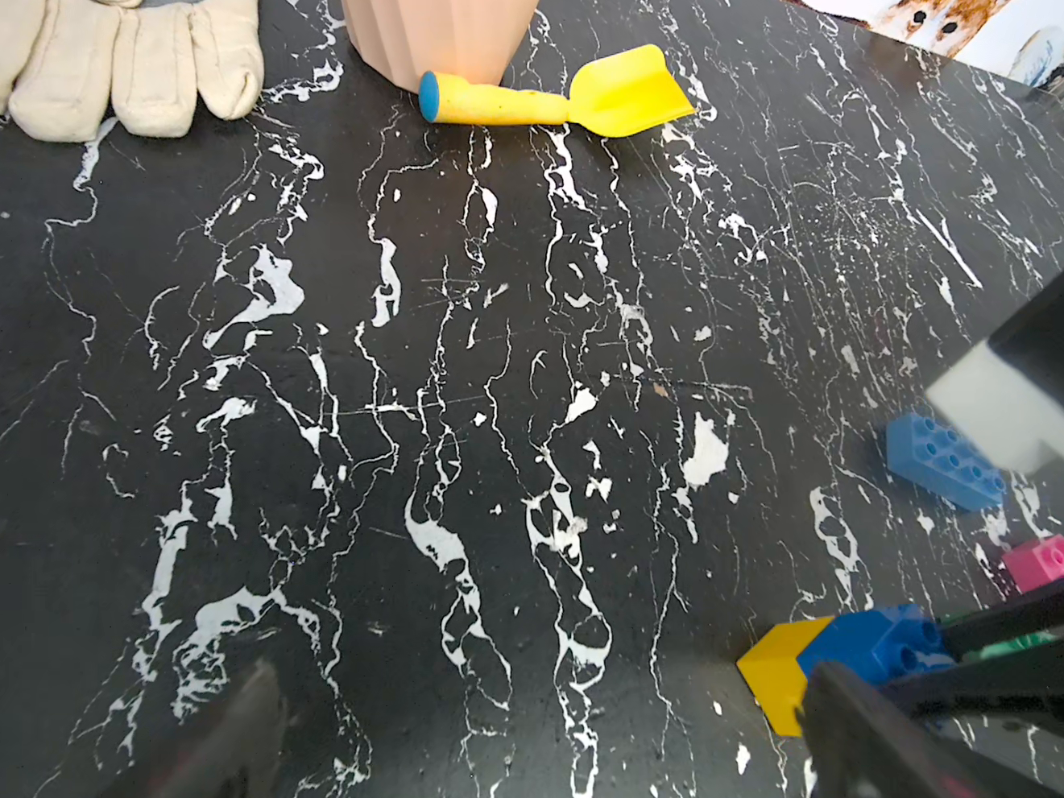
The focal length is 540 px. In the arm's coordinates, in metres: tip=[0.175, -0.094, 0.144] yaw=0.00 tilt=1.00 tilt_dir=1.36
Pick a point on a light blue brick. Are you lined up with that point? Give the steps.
Light blue brick: at (946, 463)
Where the gripper would land, going straight down: (433, 697)
Offset right in the image ≈ 0.281 m
Offset up in the image ≈ 0.112 m
Image right, in the arm's axes = (cos(yaw), sin(yaw)) = (cos(0.00), sin(0.00)) = (1.000, 0.000)
Image up, in the arm's axes = (-sin(yaw), cos(yaw)) = (0.000, 1.000)
Move = offset right × image right + offset up × image up = 0.281 × (1.000, 0.000) + 0.112 × (0.000, 1.000) = (0.281, 0.112) m
Goal = tip + move = (0.175, -0.094) + (0.281, 0.112) = (0.456, 0.018) m
Length of the move = √(0.281² + 0.112²) = 0.302 m
Lined up (within 0.02 m)? 0.302 ≥ 0.02, so no
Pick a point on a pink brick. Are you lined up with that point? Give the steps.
Pink brick: at (1040, 563)
Where the gripper would land, going straight down: (433, 697)
Offset right in the image ≈ 0.335 m
Offset up in the image ≈ 0.063 m
Image right, in the arm's axes = (cos(yaw), sin(yaw)) = (cos(0.00), sin(0.00)) = (1.000, 0.000)
Image up, in the arm's axes = (-sin(yaw), cos(yaw)) = (0.000, 1.000)
Move = offset right × image right + offset up × image up = 0.335 × (1.000, 0.000) + 0.063 × (0.000, 1.000) = (0.335, 0.063) m
Goal = tip + move = (0.175, -0.094) + (0.335, 0.063) = (0.510, -0.031) m
Length of the move = √(0.335² + 0.063²) = 0.341 m
Lined up (within 0.02 m)? 0.341 ≥ 0.02, so no
